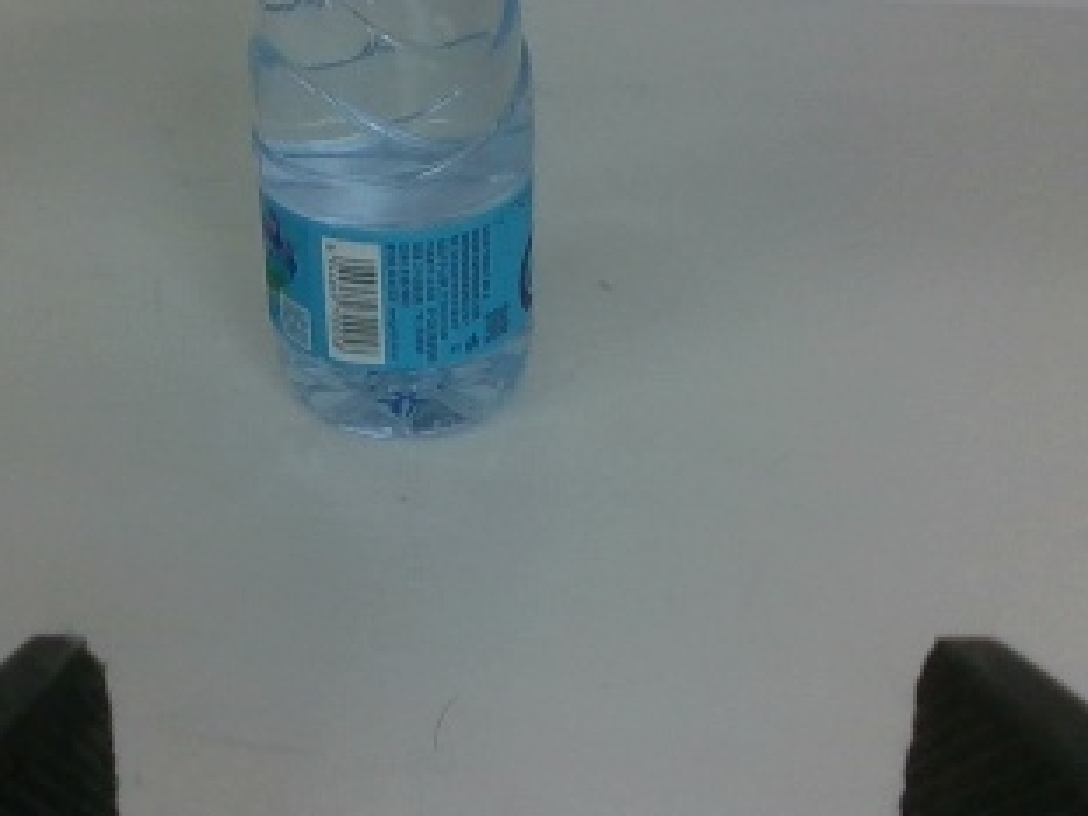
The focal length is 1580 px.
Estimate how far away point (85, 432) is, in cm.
40.1
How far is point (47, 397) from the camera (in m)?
0.414
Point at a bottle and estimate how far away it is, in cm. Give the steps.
Pixel: (386, 40)
Opposite edges: (254, 75), (527, 54)
Size in the image = √((527 − 254)² + (75 − 54)²) = 274 px
Real size ≈ 6.0 cm
Depth = focal length × real size / size in the image = 1580 × 6.0 / 274 = 34.6 cm
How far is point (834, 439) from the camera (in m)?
0.394
